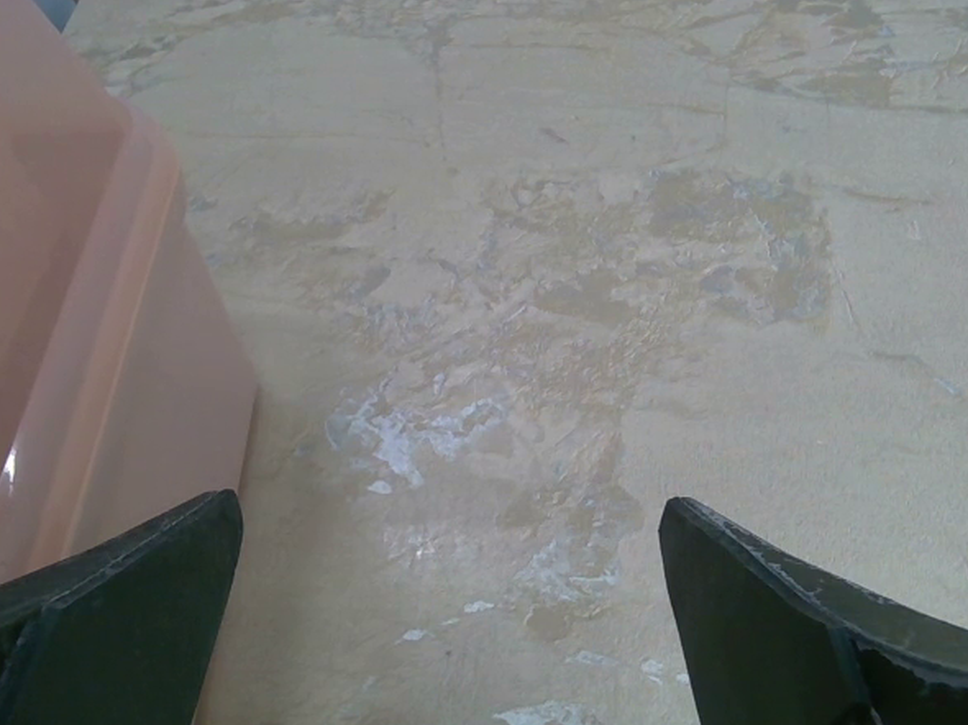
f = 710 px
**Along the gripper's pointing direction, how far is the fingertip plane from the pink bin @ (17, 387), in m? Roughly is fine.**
0.01

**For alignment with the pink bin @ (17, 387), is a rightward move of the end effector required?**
no

